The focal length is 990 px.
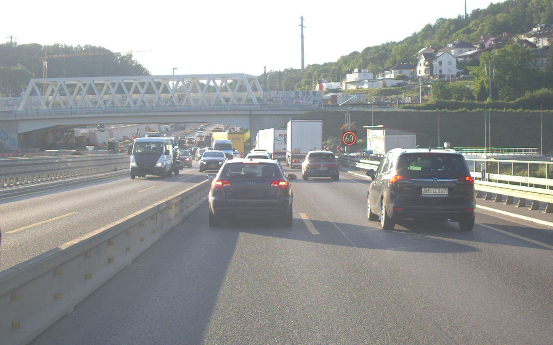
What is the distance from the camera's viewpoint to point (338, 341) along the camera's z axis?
26.4 feet

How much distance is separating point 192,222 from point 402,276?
952cm

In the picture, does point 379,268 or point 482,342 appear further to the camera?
point 379,268

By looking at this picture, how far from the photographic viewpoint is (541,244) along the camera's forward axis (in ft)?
55.3

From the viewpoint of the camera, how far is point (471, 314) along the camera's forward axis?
9.38 m

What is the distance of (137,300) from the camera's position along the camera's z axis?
1011cm

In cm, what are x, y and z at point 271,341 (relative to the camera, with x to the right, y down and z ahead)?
(-3, 140, 804)

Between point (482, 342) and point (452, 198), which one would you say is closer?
point (482, 342)

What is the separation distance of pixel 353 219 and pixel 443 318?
1370 centimetres

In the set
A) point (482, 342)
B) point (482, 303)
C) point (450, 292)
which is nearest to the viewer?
point (482, 342)

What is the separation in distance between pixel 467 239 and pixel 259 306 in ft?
28.3

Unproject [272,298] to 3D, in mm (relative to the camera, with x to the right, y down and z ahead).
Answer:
(-24, 1351, 10366)

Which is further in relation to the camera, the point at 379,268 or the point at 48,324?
the point at 379,268

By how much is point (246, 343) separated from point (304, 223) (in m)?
13.4

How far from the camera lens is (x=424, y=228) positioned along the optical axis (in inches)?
790

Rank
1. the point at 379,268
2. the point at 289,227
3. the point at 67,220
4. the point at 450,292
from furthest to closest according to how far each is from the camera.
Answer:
the point at 67,220 → the point at 289,227 → the point at 379,268 → the point at 450,292

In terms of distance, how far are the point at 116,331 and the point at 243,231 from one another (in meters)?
10.7

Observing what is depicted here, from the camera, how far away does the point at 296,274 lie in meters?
12.5

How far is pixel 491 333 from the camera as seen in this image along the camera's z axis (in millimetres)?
8379

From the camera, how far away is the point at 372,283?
1168cm

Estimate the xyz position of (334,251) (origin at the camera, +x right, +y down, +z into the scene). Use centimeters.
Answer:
(93, 128, 1531)

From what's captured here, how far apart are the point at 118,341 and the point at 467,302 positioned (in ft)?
12.8

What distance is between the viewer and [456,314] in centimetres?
945
